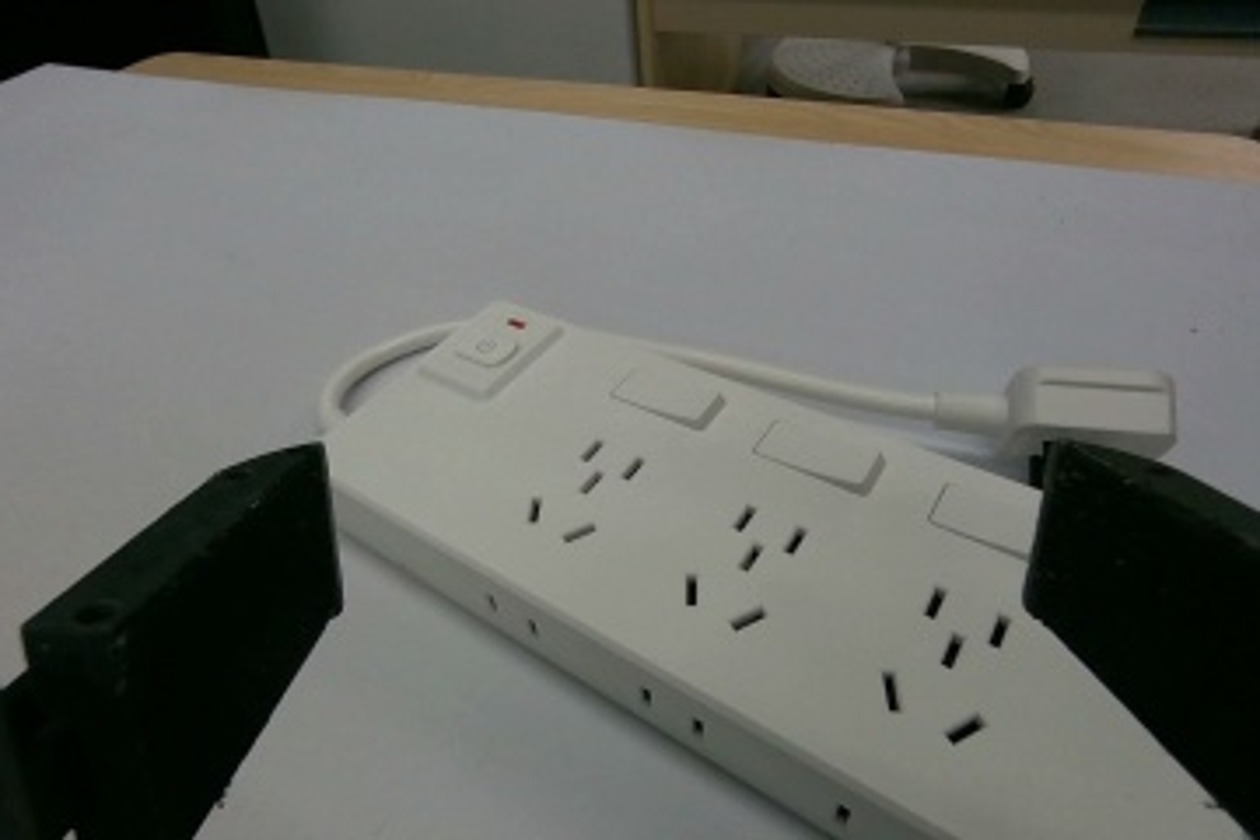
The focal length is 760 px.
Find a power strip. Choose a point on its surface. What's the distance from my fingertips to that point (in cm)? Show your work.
Where the fingertips would meet: at (674, 463), depth ~ 11.2 cm
Power strip: at (736, 554), depth ~ 17.1 cm
Forward = object depth - fingertip depth = 17.1 - 11.2 = 5.9 cm
Right of the fingertips ~ 1.9 cm
Down from the fingertips ~ 2.4 cm
Straight-line distance = sqrt(forward**2 + right**2 + down**2) = sqrt(5.9**2 + 1.9**2 + 2.4**2) = 6.6 cm
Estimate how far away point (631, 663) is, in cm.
15.6
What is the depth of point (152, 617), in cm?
6.0
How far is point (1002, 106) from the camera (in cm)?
168.8
